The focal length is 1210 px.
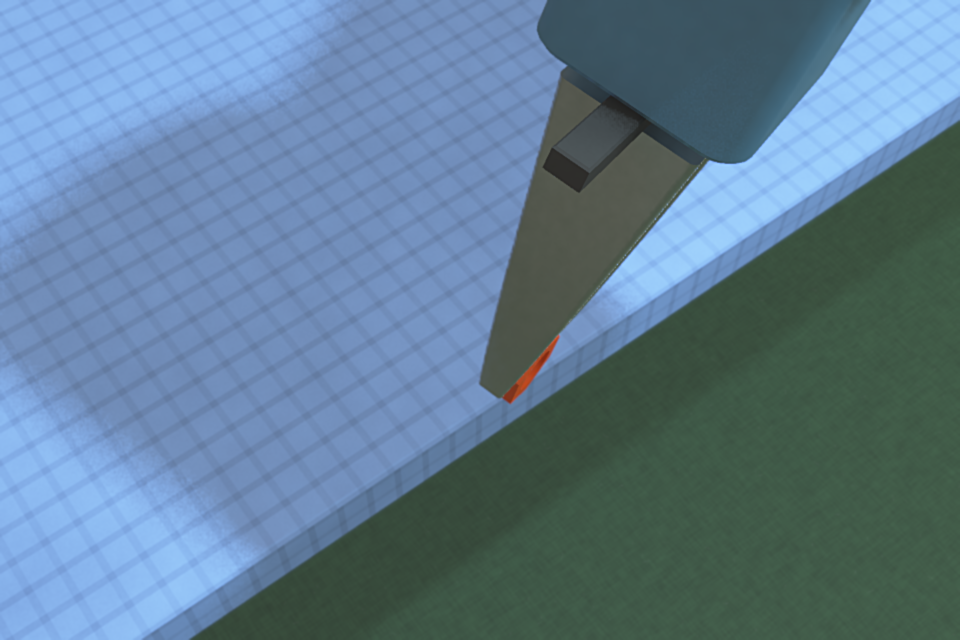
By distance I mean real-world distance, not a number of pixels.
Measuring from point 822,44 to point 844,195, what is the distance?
1.280 ft

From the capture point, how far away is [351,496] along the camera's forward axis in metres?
0.463

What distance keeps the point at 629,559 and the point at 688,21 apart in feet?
3.695

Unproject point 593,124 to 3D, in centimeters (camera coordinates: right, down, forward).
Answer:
(2.1, -3.6, 22.0)

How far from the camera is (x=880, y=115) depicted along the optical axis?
570mm

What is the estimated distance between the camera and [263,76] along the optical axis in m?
0.578

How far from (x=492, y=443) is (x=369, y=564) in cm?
19.4

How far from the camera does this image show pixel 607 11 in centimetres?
21.6

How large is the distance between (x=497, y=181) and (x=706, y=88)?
334 mm

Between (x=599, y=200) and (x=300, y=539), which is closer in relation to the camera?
(x=599, y=200)

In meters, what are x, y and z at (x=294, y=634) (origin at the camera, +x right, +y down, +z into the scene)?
(-0.190, 0.322, 1.237)

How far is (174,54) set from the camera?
1.921 feet

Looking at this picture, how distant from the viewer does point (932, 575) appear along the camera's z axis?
1.280m

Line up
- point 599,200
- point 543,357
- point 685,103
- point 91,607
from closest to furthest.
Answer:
point 685,103 < point 599,200 < point 543,357 < point 91,607

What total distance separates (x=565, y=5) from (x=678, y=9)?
2.3 centimetres

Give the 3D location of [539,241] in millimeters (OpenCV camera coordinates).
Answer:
(13, -17, 266)

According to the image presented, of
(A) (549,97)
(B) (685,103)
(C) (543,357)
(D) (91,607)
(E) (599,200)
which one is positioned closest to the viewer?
(B) (685,103)

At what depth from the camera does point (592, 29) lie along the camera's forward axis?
220mm

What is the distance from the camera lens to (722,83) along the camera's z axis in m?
0.212

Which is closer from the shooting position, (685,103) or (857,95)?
(685,103)

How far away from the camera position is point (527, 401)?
506mm
